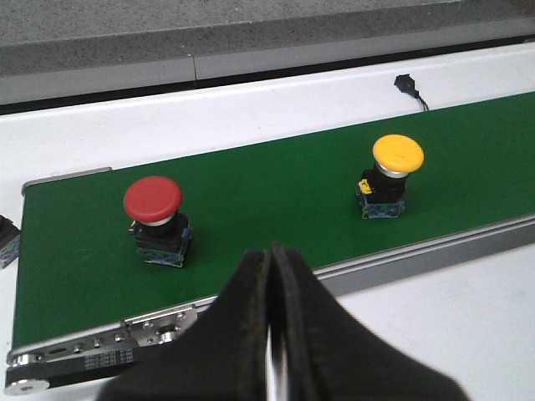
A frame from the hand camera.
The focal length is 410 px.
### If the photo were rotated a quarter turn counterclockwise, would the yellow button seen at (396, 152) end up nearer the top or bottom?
top

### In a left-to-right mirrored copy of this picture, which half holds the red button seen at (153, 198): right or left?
right

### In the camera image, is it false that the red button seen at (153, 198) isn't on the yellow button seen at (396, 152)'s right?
no

